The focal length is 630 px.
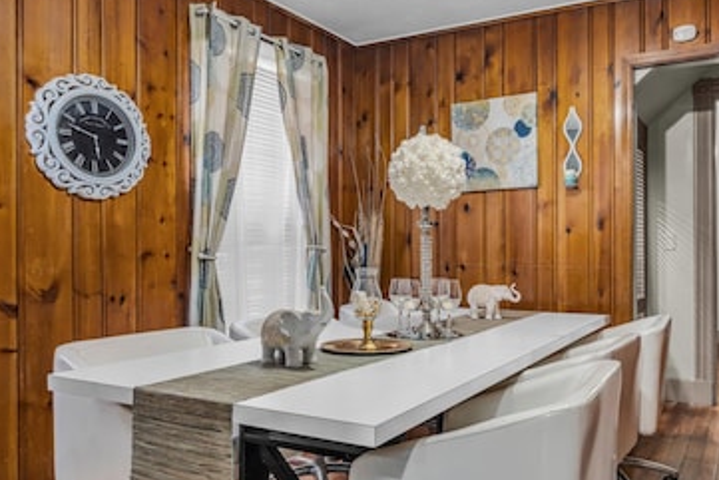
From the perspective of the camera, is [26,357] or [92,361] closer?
[92,361]

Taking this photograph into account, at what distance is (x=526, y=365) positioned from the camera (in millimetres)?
1931

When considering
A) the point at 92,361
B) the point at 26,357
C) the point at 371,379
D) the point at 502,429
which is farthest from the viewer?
the point at 26,357

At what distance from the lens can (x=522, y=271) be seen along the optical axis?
3900 mm

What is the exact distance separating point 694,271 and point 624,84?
1472mm

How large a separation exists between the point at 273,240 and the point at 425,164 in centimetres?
170

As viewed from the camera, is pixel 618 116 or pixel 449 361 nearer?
pixel 449 361

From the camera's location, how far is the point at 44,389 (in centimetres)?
275

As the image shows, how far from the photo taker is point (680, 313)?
4.12 metres

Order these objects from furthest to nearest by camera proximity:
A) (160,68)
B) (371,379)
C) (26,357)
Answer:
(160,68) → (26,357) → (371,379)

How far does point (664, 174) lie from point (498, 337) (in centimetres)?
273

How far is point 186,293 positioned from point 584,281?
2269mm

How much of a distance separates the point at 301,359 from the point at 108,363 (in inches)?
28.9

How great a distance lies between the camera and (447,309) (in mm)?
2416

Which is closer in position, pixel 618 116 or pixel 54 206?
pixel 54 206

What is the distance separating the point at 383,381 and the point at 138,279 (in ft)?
6.08

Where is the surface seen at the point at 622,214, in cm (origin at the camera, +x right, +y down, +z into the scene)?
(156, -15, 355)

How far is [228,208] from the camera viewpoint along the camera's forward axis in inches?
136

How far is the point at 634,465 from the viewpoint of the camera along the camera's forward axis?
8.97 feet

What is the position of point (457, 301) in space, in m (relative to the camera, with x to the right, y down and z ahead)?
(0.39, 0.25, 2.44)

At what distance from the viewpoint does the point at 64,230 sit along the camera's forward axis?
285cm

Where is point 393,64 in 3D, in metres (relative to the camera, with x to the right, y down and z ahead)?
(0.26, -1.23, 4.47)

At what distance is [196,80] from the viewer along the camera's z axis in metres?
3.40
